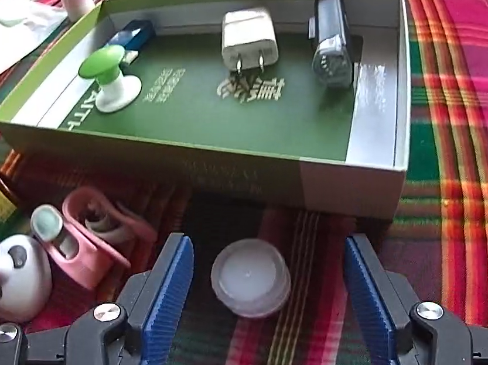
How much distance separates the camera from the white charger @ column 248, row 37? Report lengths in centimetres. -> 20.7 cm.
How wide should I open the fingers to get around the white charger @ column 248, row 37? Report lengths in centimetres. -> 3.2 cm wide.
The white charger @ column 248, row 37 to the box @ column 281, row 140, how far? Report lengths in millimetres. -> About 71 mm, straight-line.
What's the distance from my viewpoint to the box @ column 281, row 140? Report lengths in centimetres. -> 17.9 cm, roughly.
